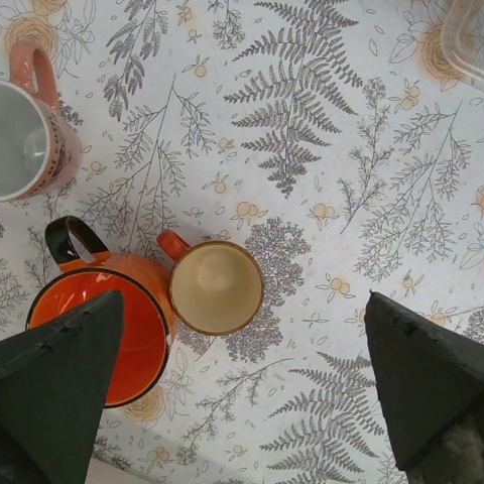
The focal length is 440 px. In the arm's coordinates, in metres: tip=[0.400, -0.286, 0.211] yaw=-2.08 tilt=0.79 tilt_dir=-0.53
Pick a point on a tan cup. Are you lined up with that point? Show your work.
Tan cup: pixel (216, 287)
Where the gripper would land if lowered vertically: (238, 257)
Gap right in the image ≈ -0.015 m
Gap up in the image ≈ -0.021 m
Image right, in the arm's axes = (cos(yaw), sin(yaw)) = (cos(-2.08), sin(-2.08)) = (-0.487, -0.873)
Image up, in the arm's axes = (-sin(yaw), cos(yaw)) = (0.873, -0.487)
Move = gap right × image right + gap up × image up = -0.015 × (-0.487, -0.873) + (-0.021) × (0.873, -0.487) = (-0.011, 0.023) m
New position = tip + move = (0.400, -0.286) + (-0.011, 0.023) = (0.389, -0.263) m
Length of the move = √((-0.011)² + 0.023²) = 0.025 m
Lined up (within 0.02 m)? 0.025 ≥ 0.02, so no
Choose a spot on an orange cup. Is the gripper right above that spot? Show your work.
Orange cup: pixel (139, 324)
Where the gripper would land if lowered vertically: (238, 257)
Gap right in the image ≈ -0.064 m
Gap up in the image ≈ -0.044 m
Image right, in the arm's axes = (cos(yaw), sin(yaw)) = (cos(-2.08), sin(-2.08)) = (-0.487, -0.873)
Image up, in the arm's axes = (-sin(yaw), cos(yaw)) = (0.873, -0.487)
Move = gap right × image right + gap up × image up = -0.064 × (-0.487, -0.873) + (-0.044) × (0.873, -0.487) = (-0.007, 0.077) m
New position = tip + move = (0.400, -0.286) + (-0.007, 0.077) = (0.393, -0.209) m
Length of the move = √((-0.007)² + 0.077²) = 0.077 m
Lined up (within 0.02 m)? 0.077 ≥ 0.02, so no
